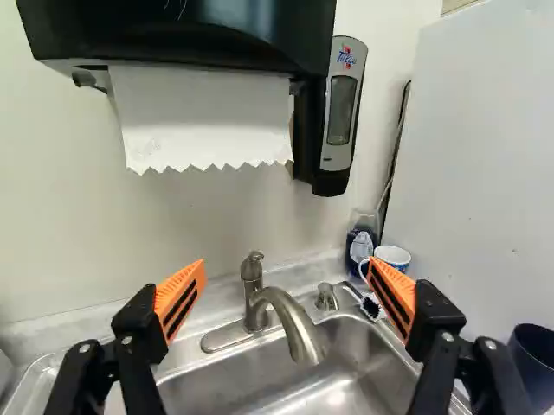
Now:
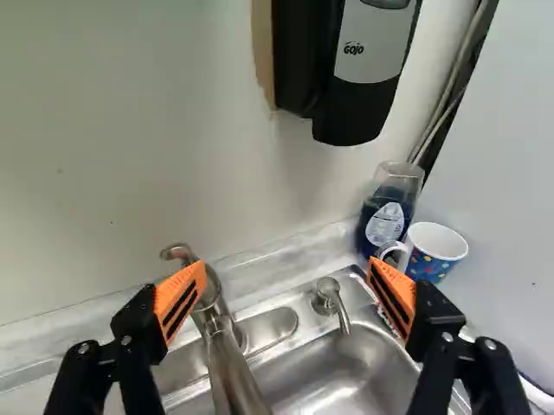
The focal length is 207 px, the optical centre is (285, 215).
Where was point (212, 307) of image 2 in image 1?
[258, 280]
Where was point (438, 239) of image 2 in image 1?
[394, 254]
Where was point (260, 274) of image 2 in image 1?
[279, 281]
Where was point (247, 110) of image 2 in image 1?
[279, 179]
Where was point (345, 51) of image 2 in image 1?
[324, 159]
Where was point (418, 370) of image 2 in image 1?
[388, 343]
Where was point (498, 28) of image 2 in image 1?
[403, 141]
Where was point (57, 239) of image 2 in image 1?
[174, 242]
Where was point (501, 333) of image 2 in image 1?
hidden
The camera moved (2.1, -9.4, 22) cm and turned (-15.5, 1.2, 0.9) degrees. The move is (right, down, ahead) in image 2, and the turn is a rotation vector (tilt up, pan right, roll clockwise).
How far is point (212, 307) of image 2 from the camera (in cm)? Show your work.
Match in image 1: (258, 280)
Lens distortion: small
Corrected for the turn = (258, 280) rotated by (15.5, -1.2, -0.9) degrees = (255, 223)
Parallax in y = 223 - 307 = -84 px
Pixels from centre = 223 - 215 = 8 px
Depth = (focal length * move down - pixels from centre * move ahead) / parallax = (207 * (-9.4) - 8 * 22) / (-84) = (-1945.8 - 176) / (-84) = -2121.8 / (-84) = 25.3 cm
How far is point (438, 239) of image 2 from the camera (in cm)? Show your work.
Match in image 1: (394, 254)
Lens distortion: small
Corrected for the turn = (394, 254) rotated by (15.5, -1.2, -0.9) degrees = (387, 196)
Parallax in x = 387 - 438 = -51 px
Pixels from centre = 387 - 285 = 102 px
Depth = (focal length * move right - pixels from centre * move ahead) / parallax = (207 * 2.1 - 102 * 22) / (-51) = (434.7 - 2244) / (-51) = -1809.3 / (-51) = 35.5 cm
